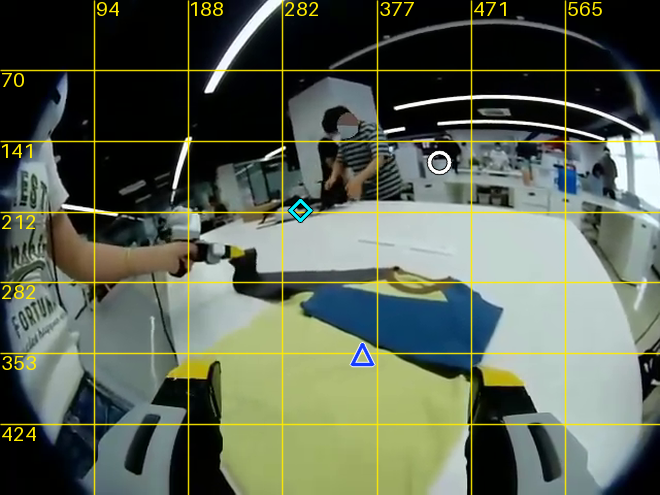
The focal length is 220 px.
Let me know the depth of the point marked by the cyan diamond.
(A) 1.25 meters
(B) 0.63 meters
A
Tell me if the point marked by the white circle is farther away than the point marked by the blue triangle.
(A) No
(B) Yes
B
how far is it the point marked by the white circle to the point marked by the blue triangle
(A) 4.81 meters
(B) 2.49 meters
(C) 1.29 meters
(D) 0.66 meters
B
